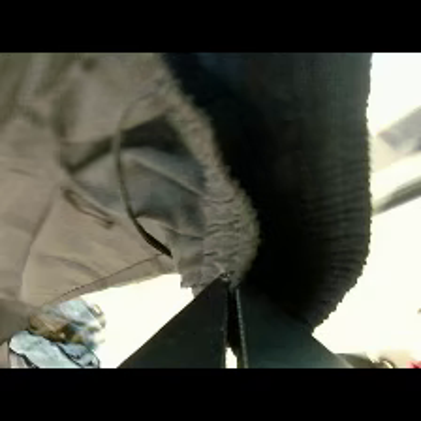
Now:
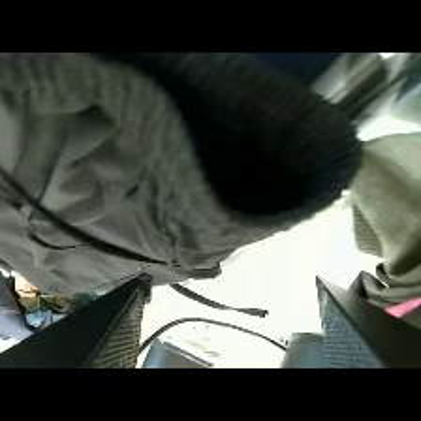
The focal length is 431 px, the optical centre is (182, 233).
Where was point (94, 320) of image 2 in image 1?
on the gripper
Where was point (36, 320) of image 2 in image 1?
[17, 342]
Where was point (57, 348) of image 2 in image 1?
on the gripper
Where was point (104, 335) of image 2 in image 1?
on the gripper
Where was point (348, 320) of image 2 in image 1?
on the gripper
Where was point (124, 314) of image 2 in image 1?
on the gripper
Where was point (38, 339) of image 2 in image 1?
on the gripper
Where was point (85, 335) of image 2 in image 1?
on the gripper
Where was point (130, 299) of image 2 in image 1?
on the gripper
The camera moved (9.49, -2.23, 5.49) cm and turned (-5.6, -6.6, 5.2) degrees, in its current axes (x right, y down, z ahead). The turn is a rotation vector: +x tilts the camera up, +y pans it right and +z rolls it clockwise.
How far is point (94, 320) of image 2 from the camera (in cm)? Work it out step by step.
Same point in image 1: it moves with the camera, so can't triangulate
Depth ≈ 12.4 cm
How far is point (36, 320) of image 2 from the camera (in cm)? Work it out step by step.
Same point in image 1: (17, 342)
Lens distortion: small
Corrected for the turn = (17, 342) rotated by (5.6, 6.6, -5.2) degrees = (82, 307)
Disparity in x = 82 − 36 = 46 px
Pixels from centre = 82 − 182 = -100 px
Depth = (focal length × move right − pixels from centre × move ahead) ÷ disparity = (431 × 9.49 − (-100) × 5.49) ÷ 46 = (4090.19 − (-549)) ÷ 46 = 4639.19 ÷ 46 = 100.9 cm
